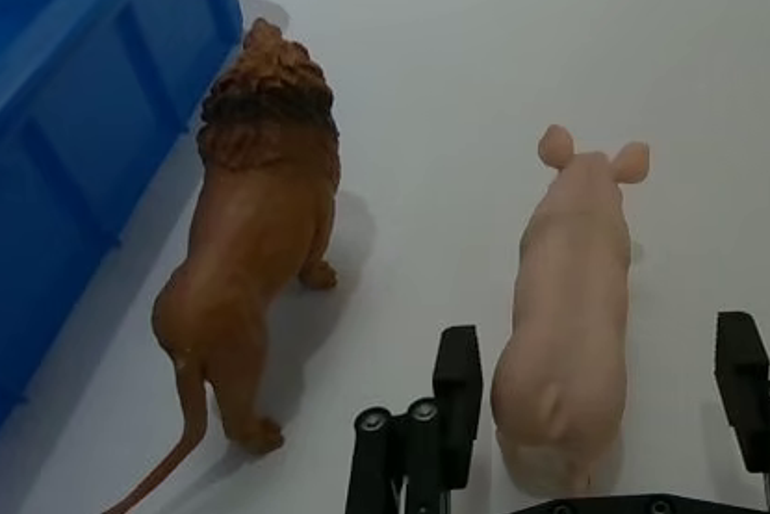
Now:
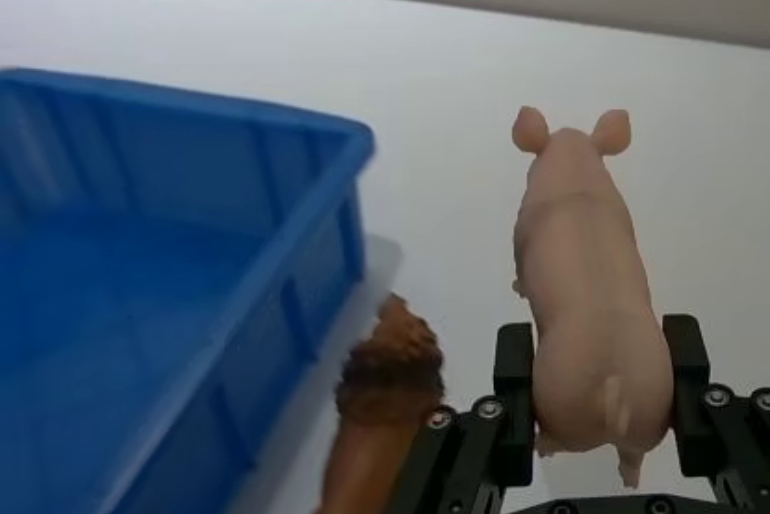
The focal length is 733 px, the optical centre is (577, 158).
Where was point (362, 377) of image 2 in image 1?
[226, 113]
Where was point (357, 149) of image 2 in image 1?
out of view
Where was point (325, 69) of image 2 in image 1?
out of view
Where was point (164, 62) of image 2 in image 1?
out of view
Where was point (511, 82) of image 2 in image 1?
out of view
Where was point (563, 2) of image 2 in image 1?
out of view
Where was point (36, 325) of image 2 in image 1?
out of view
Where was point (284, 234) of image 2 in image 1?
out of view
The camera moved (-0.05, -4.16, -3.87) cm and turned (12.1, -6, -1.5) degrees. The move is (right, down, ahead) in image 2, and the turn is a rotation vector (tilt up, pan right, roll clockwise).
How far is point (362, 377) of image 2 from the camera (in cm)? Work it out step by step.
In image 1: (226, 113)
Lens distortion: small
Corrected for the turn = (226, 113) rotated by (-12.1, 6, 1.5) degrees = (313, 259)
Parallax in y = 259 - 377 = -118 px
Pixels from centre = 259 - 158 = 101 px
Depth = (focal length * move down - pixels from centre * move ahead) / parallax = (733 * (-4.16) - 101 * (-3.87)) / (-118) = (-3049.28 - (-390.87)) / (-118) = -2658.41 / (-118) = 22.5 cm
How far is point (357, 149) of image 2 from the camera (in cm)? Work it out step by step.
In image 1: out of view, so can't triangulate
Depth by eye ≈ 29.5 cm
